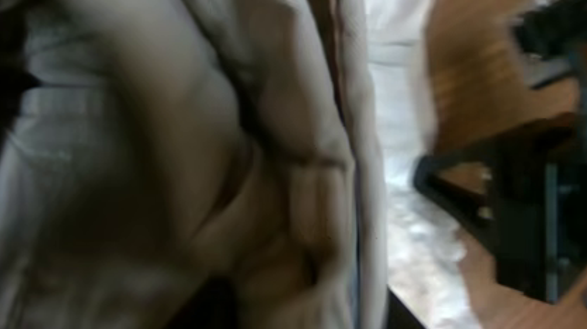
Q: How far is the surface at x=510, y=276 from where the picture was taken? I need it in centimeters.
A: Looks like 21 cm.
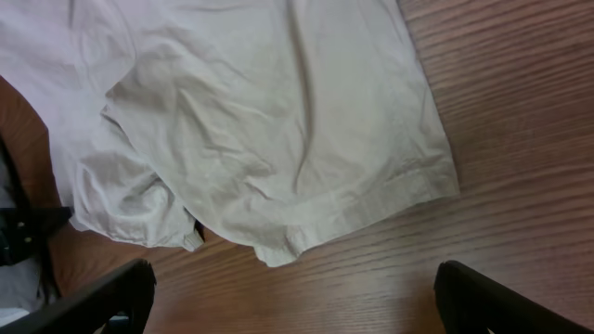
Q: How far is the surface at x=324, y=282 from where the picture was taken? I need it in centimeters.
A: Looks like 36 cm.
